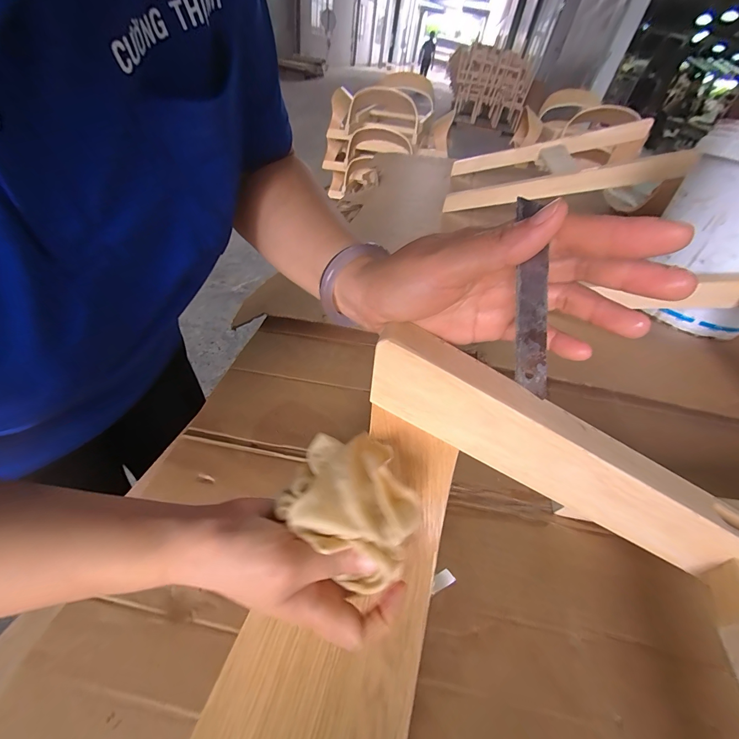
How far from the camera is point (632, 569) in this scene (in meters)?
0.387

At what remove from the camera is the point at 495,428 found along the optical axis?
9.30 inches

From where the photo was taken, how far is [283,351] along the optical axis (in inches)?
23.90

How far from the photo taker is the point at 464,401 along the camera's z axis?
0.744ft

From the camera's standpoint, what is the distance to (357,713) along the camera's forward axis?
0.254 metres

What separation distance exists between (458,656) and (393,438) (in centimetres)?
22.4

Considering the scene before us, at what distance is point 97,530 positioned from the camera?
0.208m

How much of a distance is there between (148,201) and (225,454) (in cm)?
33.8

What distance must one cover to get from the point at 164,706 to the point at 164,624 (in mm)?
63

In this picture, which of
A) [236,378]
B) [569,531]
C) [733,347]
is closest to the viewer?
[569,531]

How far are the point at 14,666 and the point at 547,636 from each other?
49.8 cm

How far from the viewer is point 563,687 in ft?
1.006

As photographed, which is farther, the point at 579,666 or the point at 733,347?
the point at 733,347

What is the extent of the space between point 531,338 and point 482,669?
323 mm

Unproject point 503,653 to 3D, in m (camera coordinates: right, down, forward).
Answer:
(0.129, 0.273, 0.321)

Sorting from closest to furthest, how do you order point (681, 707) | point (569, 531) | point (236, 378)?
1. point (681, 707)
2. point (569, 531)
3. point (236, 378)

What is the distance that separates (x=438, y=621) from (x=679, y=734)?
0.699 ft

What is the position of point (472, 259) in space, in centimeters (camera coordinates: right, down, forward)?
(5.3, -5.6, 17.1)

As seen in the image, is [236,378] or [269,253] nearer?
[269,253]

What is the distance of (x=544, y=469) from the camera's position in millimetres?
245

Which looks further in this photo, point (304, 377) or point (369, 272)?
point (304, 377)

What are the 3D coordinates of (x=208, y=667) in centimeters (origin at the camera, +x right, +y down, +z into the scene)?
(-14.7, 27.1, 30.4)

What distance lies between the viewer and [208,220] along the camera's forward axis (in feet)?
0.822
